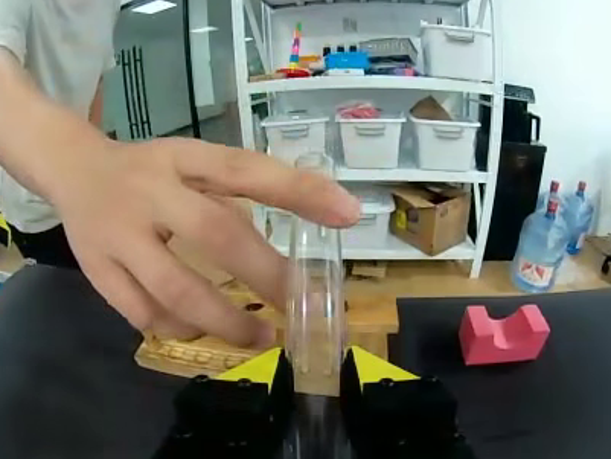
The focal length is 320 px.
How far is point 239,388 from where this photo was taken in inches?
3.09

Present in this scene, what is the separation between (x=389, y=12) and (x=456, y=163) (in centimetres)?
94.7

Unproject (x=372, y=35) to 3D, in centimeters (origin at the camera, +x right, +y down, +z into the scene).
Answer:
(35.8, -108.7, 154.1)

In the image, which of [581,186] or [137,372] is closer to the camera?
[137,372]

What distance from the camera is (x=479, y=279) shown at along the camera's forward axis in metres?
1.521

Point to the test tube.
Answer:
[314, 276]

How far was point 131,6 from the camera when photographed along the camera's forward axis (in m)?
2.730

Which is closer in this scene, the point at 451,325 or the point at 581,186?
the point at 451,325

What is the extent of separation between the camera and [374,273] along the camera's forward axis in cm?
159.4

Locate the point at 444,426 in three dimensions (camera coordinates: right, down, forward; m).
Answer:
(0.034, 0.050, 0.065)

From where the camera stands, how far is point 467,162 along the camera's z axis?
129.1cm

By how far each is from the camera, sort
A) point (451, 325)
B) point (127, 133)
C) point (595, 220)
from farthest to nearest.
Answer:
point (127, 133) → point (595, 220) → point (451, 325)

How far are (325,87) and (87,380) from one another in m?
1.307

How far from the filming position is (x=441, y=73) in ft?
3.754

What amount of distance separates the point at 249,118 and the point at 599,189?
7.758ft

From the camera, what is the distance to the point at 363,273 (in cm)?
160.0

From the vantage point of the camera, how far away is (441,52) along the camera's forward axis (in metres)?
1.090

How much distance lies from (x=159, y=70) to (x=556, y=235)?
12.854 feet
